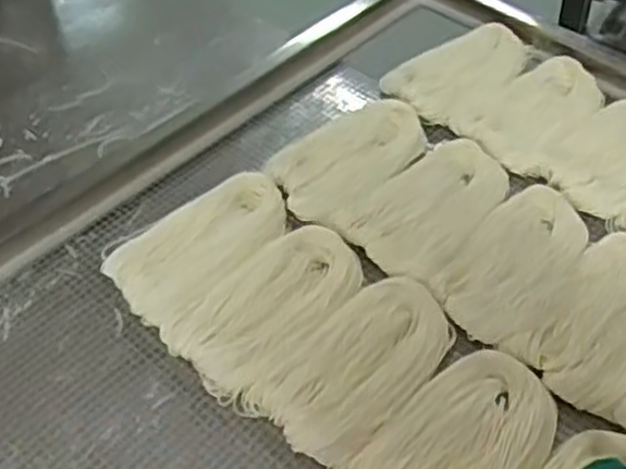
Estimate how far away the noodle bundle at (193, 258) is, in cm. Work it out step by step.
Endpoints: (123, 298), (277, 187)
Actual size ≈ 13.9 cm
Apparent size = √((277 - 123)² + (298 - 187)²) = 190 px
Focal length ≈ 820 px
Depth = focal length · actual size / apparent size = 820 · 13.9 / 190 = 60.0 cm
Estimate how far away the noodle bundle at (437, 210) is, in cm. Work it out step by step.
Endpoints: (481, 148), (375, 263)
Actual size ≈ 12.1 cm
Apparent size = √((481 - 375)² + (263 - 148)²) = 156 px
Depth = focal length · actual size / apparent size = 820 · 12.1 / 156 = 63.6 cm
